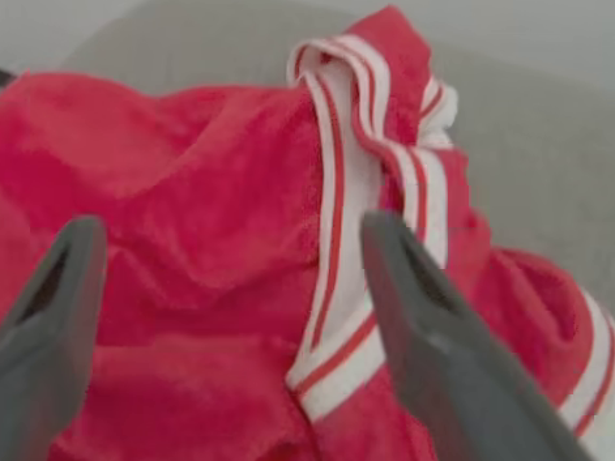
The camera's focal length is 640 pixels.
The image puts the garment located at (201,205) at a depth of 23.7 centimetres.
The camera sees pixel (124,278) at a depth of 22.4 centimetres.
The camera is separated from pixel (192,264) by 22.9 centimetres.
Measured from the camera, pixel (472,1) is 52.3 centimetres away.
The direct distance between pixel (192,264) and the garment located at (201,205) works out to 2.3 centimetres.
